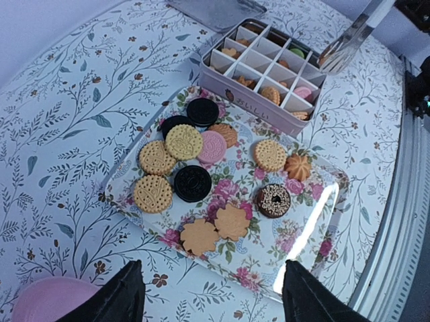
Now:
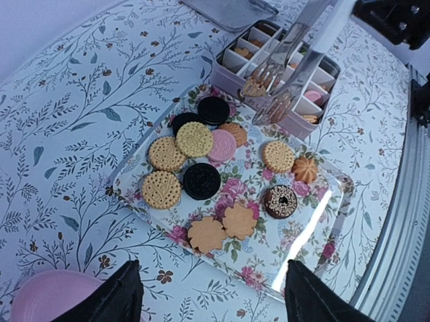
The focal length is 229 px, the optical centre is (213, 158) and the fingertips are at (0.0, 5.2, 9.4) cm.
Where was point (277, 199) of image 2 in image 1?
[270, 198]
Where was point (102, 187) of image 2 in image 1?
[95, 193]
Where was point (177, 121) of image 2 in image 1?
[167, 124]
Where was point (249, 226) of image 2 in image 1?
[242, 226]
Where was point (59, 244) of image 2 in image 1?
[55, 251]
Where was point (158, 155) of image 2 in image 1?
[149, 160]
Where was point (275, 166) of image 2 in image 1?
[267, 164]
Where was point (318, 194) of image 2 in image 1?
[313, 192]
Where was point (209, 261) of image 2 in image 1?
[203, 264]
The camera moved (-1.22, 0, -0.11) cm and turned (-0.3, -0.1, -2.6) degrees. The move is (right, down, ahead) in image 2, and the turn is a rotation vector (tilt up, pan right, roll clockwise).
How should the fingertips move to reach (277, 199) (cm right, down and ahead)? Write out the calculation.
Match in image 1: (270, 198)
Lens distortion: small
Corrected for the turn = (270, 198) rotated by (0.3, 0.1, 2.6) degrees = (269, 199)
Disparity in x = 269 - 277 = -8 px, too small to triangulate
Depth by eye ≈ 27.8 cm
Right of the camera ≈ 8.2 cm
Down from the camera ≈ 5.2 cm
Offset = (right, down, depth) - fingertips = (8.2, 5.2, 27.8) - (0.0, 5.2, 9.4) = (8.2, 0.0, 18.4) cm
Is that point where the fingertips would close? no
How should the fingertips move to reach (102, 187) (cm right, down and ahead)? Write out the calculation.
Match in image 1: (95, 193)
Lens distortion: too large to triangulate
Depth by eye ≈ 27.0 cm
Right of the camera ≈ -14.2 cm
Down from the camera ≈ 3.8 cm
Offset = (right, down, depth) - fingertips = (-14.2, 3.8, 27.0) - (0.0, 5.2, 9.4) = (-14.2, -1.4, 17.6) cm
Is that point where the fingertips would close? no
